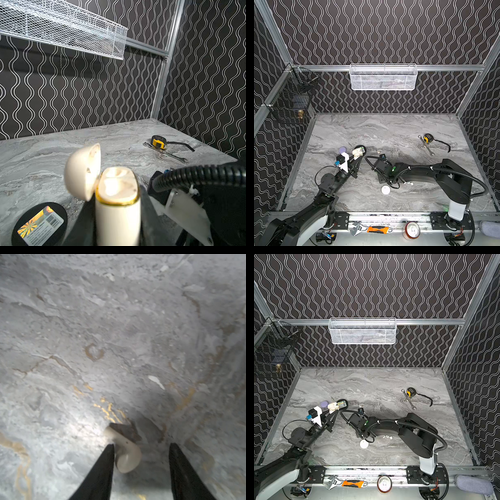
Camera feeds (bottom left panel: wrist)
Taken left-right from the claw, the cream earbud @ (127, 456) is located 12 mm left.
